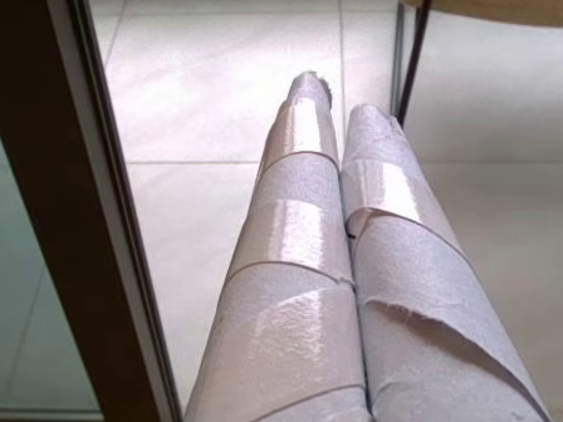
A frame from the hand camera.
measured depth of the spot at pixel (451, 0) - 136.0 centimetres
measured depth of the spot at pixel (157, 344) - 100.8 centimetres
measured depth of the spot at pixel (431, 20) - 190.8 centimetres
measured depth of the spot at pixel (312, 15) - 197.5 centimetres
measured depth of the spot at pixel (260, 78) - 182.8 centimetres
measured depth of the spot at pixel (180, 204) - 159.5 centimetres
